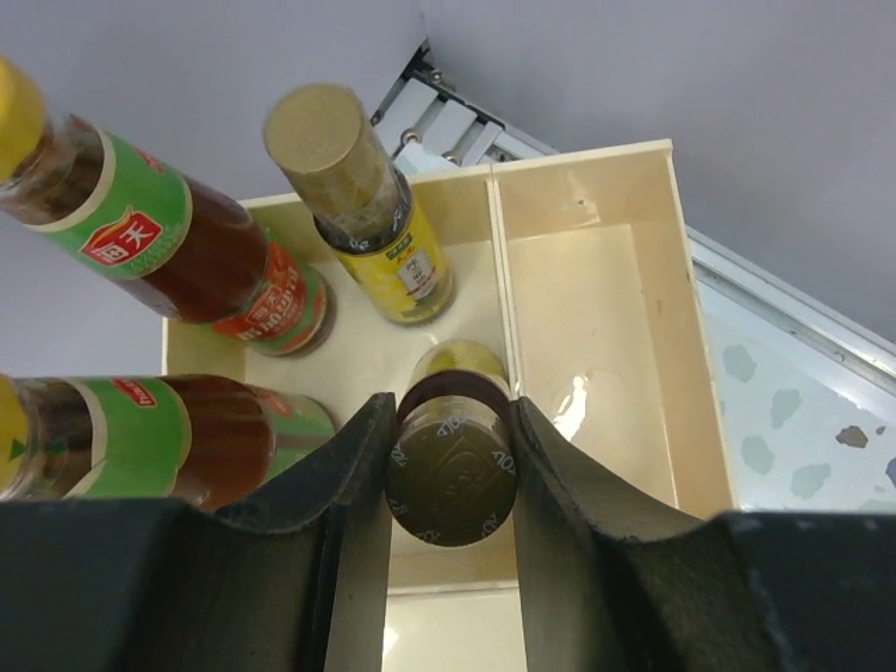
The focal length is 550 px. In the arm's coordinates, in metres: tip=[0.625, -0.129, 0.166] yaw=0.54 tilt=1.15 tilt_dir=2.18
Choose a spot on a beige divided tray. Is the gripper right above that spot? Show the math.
Beige divided tray: at (567, 245)
Where the gripper would land: (453, 410)
Gap right in the picture ≈ 0.040 m
Gap up in the picture ≈ 0.107 m
Picture right, in the arm's axes = (cos(yaw), sin(yaw)) = (cos(0.54), sin(0.54)) = (0.858, 0.514)
Picture up, in the arm's axes = (-sin(yaw), cos(yaw)) = (-0.514, 0.858)
Move = gap right × picture right + gap up × picture up = 0.040 × (0.858, 0.514) + 0.107 × (-0.514, 0.858) = (-0.021, 0.112) m
New position = tip + move = (0.625, -0.129) + (-0.021, 0.112) = (0.604, -0.017) m
Distance to move = √((-0.021)² + 0.112²) = 0.114 m
Lined up (within 0.02 m)? 0.114 ≥ 0.02, so no
